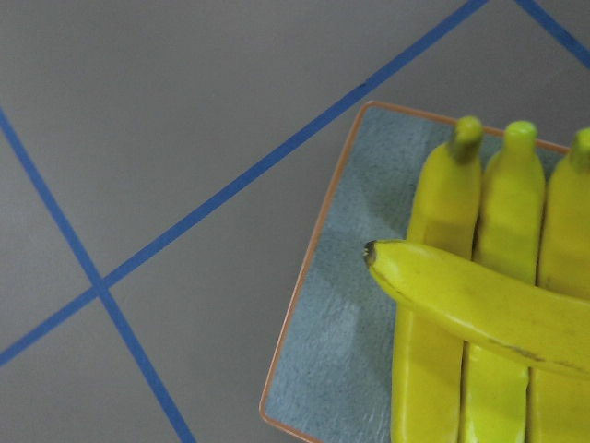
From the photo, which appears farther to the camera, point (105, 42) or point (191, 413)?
point (105, 42)

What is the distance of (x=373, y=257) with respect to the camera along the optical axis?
0.23 meters

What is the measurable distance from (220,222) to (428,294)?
180 mm

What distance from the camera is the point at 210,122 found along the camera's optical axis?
1.168 feet

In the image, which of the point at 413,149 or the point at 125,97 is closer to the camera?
the point at 413,149

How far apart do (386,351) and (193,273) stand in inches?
6.39

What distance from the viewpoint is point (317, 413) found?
10.02 inches

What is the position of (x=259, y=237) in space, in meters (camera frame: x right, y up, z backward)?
(-0.028, -0.011, -0.335)

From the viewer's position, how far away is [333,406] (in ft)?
0.84

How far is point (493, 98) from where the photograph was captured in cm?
31.9

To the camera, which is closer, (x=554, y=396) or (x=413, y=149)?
(x=554, y=396)

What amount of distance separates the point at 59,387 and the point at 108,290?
3.41 inches

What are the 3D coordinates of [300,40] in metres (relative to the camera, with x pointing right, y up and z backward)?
(0.004, 0.151, -0.353)

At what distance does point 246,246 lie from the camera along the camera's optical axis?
336 millimetres

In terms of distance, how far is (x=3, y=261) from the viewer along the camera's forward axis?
1.218ft

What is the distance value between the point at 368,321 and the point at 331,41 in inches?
8.86

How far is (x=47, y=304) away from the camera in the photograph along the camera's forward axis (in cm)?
35.8

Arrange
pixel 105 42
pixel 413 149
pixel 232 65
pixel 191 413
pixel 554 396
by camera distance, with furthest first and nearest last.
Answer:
pixel 105 42 > pixel 232 65 > pixel 191 413 > pixel 413 149 > pixel 554 396

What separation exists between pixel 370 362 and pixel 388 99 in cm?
19.7

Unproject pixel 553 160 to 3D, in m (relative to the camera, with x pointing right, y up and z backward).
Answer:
(0.150, 0.037, -0.248)

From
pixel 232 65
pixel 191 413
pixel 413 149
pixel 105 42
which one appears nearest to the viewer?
pixel 413 149

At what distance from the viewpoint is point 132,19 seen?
38.4 cm

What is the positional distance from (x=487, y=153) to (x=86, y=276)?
317 mm
